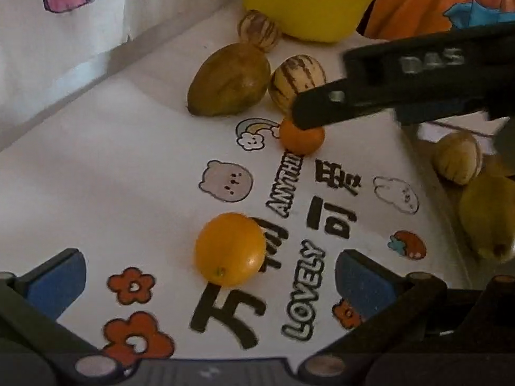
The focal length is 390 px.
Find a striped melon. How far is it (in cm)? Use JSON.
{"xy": [299, 73], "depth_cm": 30.0}
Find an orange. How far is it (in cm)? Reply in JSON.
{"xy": [232, 243], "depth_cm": 17.0}
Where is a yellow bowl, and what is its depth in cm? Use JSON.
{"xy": [311, 9], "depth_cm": 44.6}
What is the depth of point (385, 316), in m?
0.074
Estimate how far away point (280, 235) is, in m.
0.218
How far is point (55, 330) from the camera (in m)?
0.069
